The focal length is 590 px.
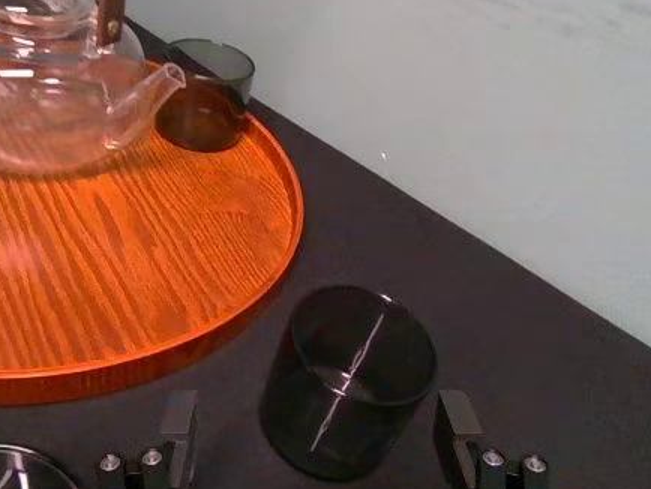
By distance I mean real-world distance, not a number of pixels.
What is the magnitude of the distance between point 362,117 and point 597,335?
0.768ft

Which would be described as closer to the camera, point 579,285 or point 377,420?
point 377,420

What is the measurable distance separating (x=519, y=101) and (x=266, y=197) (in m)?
0.18

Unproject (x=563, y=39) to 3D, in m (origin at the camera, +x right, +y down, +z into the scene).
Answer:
(0.147, -0.127, 0.369)

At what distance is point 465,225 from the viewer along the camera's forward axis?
0.46 m

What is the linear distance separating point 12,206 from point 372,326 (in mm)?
215

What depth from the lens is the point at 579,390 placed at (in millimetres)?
347

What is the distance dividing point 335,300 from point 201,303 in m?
0.08

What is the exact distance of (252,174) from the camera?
422mm

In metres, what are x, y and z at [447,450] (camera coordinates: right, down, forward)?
(0.034, 0.057, 0.166)

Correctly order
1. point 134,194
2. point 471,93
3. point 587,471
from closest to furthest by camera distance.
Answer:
point 587,471 → point 134,194 → point 471,93

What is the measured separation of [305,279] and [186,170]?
120mm

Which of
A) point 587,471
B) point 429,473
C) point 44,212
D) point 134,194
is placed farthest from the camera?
point 134,194

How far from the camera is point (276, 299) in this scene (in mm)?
335

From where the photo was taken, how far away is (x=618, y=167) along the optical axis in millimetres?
377

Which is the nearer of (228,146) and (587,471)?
(587,471)

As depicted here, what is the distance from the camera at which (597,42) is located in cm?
35.8

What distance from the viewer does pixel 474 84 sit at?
412 millimetres

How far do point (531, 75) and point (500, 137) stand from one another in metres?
0.05

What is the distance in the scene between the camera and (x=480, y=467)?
15.4cm

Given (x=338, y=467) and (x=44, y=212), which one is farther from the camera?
(x=44, y=212)

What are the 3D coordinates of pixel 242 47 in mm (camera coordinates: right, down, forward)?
(-75, -178, 524)

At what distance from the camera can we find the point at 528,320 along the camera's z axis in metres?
0.38
